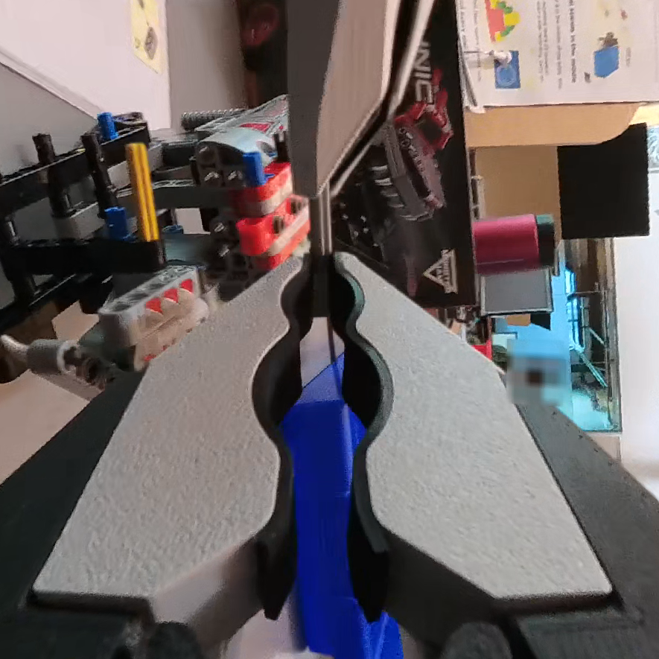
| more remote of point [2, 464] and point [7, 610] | Point [2, 464] |
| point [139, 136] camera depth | 21.0 cm |
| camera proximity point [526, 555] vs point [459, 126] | Point [526, 555] |
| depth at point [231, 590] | 7.0 cm |
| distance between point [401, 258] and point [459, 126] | 8.9 cm |
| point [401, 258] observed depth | 39.3 cm |
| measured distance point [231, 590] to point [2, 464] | 14.3 cm |
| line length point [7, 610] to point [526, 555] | 5.6 cm |
